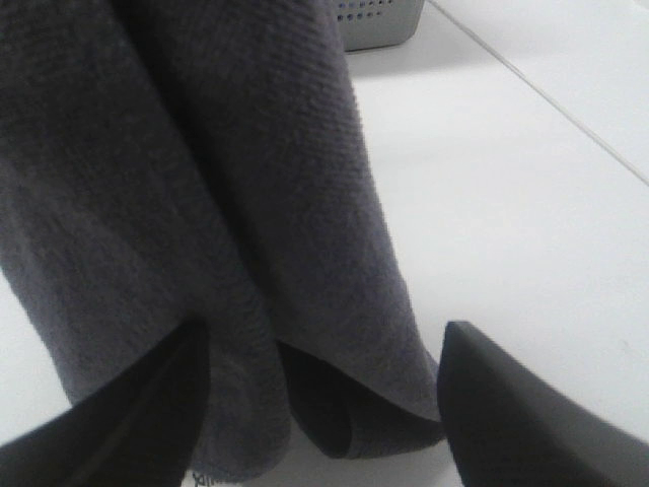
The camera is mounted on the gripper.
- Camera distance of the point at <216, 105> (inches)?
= 3.4
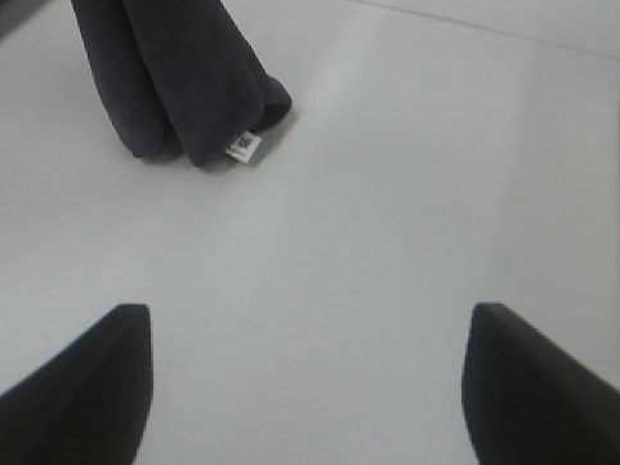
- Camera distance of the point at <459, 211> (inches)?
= 15.9
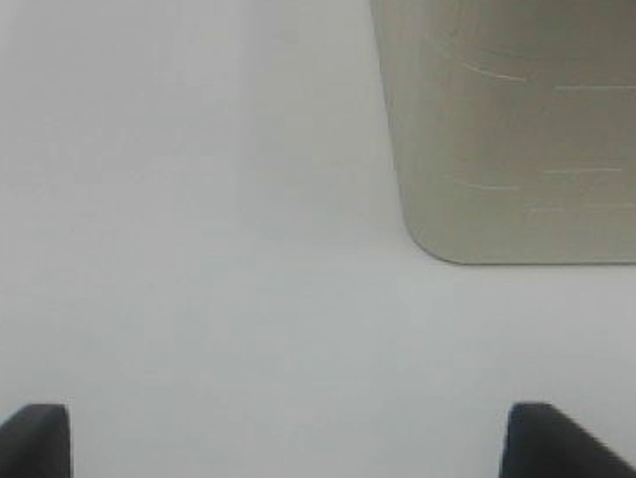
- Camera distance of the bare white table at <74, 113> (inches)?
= 21.1
